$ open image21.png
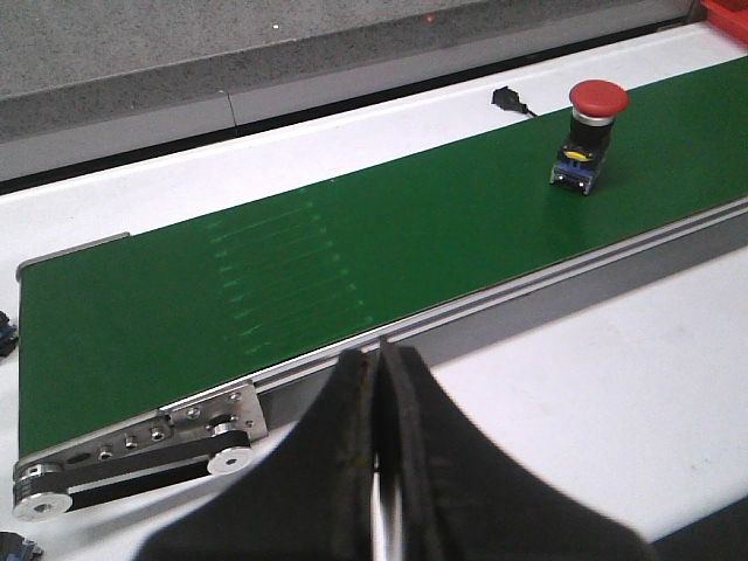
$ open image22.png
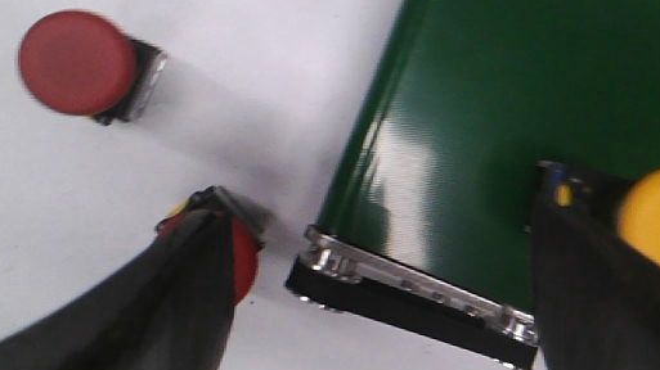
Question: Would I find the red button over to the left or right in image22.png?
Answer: Left.

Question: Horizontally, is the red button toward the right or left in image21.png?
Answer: Right.

